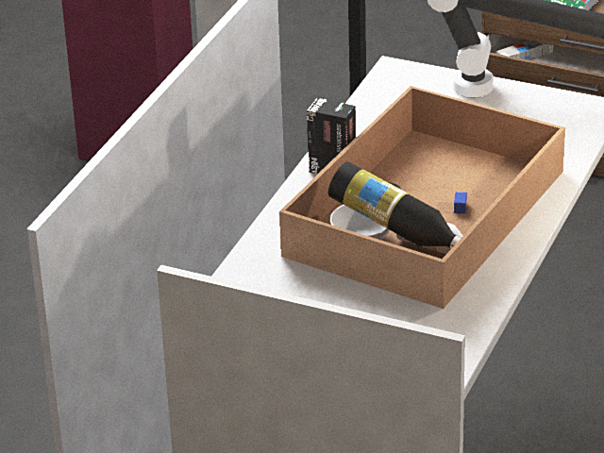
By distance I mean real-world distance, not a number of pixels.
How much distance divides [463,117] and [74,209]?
97.5 centimetres

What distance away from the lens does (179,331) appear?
169.62 inches

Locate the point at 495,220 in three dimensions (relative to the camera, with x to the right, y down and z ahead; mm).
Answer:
(420, -13, 4498)

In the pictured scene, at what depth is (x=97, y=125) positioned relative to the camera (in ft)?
20.787

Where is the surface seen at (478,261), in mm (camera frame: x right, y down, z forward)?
(379, 76, 4472)

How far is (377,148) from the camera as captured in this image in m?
4.811

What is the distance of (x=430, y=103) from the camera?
487.9 cm

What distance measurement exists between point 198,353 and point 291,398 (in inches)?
8.52

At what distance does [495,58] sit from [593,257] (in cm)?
71.2

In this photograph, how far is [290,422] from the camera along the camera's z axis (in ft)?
14.182

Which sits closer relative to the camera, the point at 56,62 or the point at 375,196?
the point at 375,196

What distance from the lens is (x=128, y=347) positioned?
192.14 inches

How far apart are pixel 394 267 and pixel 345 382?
31.3 centimetres

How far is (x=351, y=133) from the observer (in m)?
4.746

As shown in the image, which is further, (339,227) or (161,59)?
(161,59)

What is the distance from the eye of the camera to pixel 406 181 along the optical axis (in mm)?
4769

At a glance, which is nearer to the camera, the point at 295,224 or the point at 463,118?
the point at 295,224

